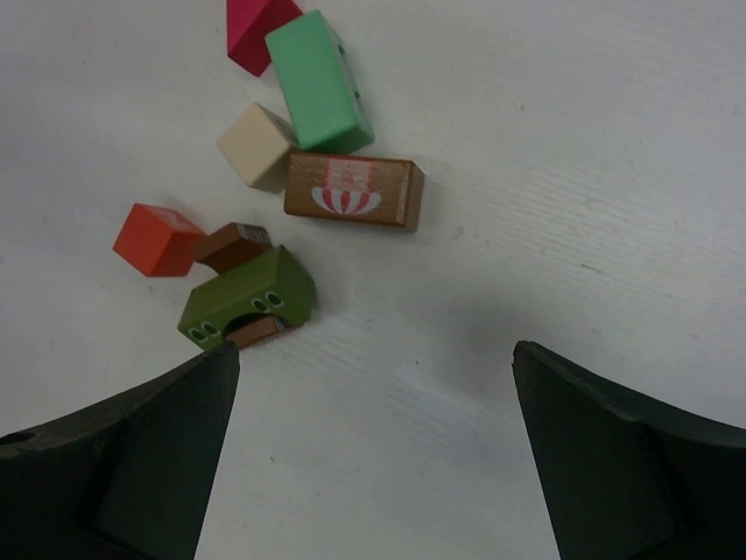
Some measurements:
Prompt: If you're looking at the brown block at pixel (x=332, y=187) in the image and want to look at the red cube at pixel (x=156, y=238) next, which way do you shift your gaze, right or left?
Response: left

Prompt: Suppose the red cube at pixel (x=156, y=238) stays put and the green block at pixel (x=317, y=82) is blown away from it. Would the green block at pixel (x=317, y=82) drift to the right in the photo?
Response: yes

